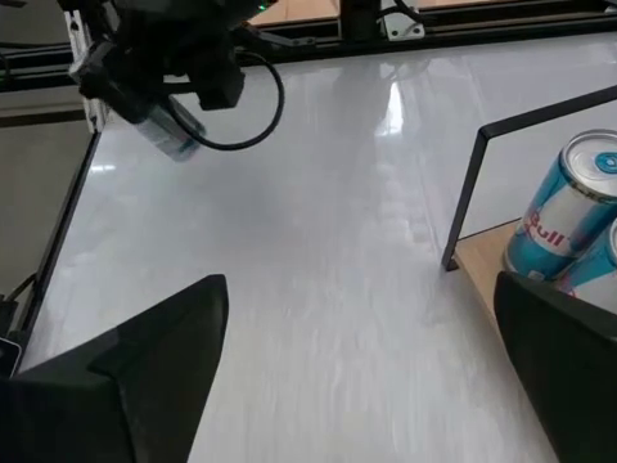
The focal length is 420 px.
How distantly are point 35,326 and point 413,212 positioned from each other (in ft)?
1.325

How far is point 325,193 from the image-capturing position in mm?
468

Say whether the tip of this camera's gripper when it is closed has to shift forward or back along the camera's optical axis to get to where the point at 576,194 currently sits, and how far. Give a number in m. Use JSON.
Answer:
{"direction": "forward", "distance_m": 0.127}

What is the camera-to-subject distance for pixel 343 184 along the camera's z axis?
472 millimetres

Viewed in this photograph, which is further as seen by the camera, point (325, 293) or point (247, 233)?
point (247, 233)

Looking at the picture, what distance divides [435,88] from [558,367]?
0.517 metres

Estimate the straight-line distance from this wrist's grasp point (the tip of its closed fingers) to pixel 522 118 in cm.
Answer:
20.7

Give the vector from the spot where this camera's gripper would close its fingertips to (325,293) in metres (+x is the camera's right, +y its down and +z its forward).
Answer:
(0.004, 0.042, 0.295)

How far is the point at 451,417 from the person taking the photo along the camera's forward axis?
332mm

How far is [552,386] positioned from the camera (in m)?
0.082

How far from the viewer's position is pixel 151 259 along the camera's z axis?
451mm

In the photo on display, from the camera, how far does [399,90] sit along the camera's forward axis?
54.2 centimetres

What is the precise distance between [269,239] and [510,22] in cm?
46.0

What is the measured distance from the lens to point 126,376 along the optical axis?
0.062 m

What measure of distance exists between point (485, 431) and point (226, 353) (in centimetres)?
22.8

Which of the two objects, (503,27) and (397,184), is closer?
(397,184)

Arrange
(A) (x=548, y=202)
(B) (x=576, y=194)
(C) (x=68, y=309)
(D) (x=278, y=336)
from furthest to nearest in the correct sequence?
(C) (x=68, y=309), (D) (x=278, y=336), (A) (x=548, y=202), (B) (x=576, y=194)

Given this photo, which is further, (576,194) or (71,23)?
(71,23)

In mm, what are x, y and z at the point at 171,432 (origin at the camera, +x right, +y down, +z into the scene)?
(-25, 37, 76)

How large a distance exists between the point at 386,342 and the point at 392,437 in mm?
77

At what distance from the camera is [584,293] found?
0.772 feet

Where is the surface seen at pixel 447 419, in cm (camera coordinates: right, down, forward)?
(11.3, 15.2, 33.1)

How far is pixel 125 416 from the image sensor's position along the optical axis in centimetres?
6.2

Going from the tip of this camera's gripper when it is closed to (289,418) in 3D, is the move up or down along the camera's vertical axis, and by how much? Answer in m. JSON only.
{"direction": "down", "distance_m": 0.138}

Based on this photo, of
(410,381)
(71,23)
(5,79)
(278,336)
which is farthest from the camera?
(5,79)

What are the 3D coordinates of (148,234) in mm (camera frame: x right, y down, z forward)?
(-178, 3, 468)

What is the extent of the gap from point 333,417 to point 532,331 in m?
0.290
